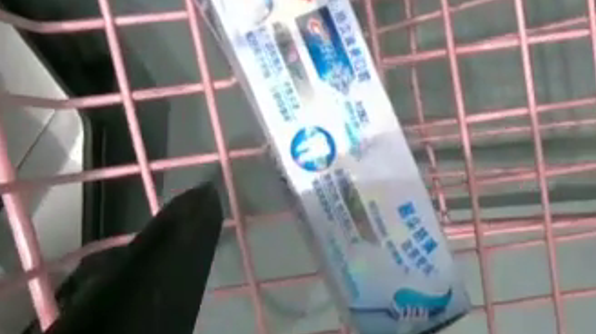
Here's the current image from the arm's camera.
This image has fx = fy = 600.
* **line length the surface at (506, 284) to the surface at (580, 333):** 13 centimetres
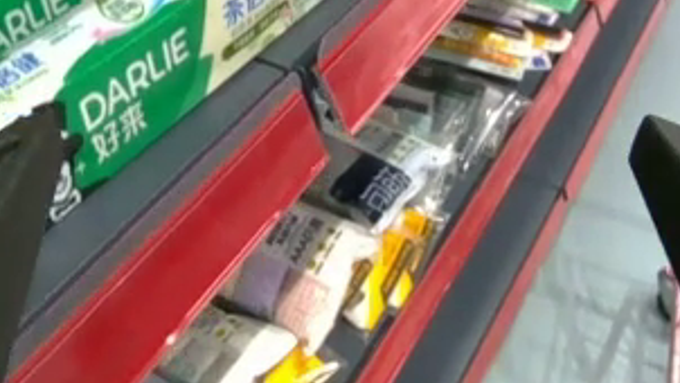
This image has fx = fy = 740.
* **line length the surface at (194, 16) to the surface at (140, 109):** 4 centimetres
